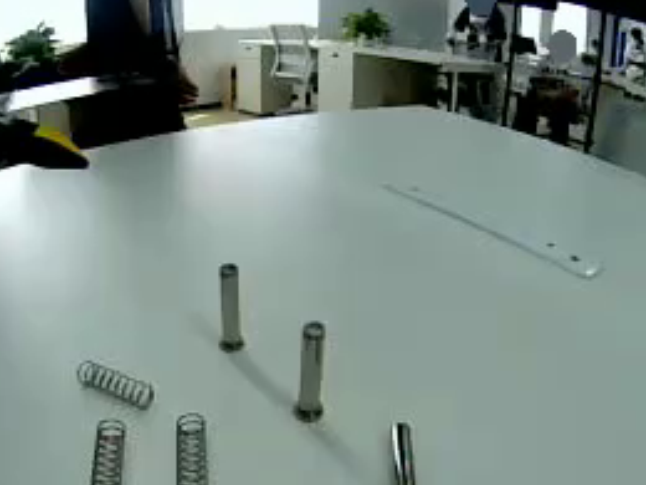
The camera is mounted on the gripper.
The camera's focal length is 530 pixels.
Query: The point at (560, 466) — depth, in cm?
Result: Looks like 26.3 cm.
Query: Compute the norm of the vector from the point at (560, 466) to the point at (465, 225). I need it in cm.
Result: Roughly 35.3 cm in a straight line.
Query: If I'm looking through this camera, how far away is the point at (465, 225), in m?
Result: About 0.584 m from the camera.
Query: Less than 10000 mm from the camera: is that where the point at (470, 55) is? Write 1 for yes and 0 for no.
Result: 1
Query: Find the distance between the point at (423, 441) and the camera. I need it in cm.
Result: 27.9 cm from the camera.
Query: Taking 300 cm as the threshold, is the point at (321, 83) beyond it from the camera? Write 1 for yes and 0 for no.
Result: 1
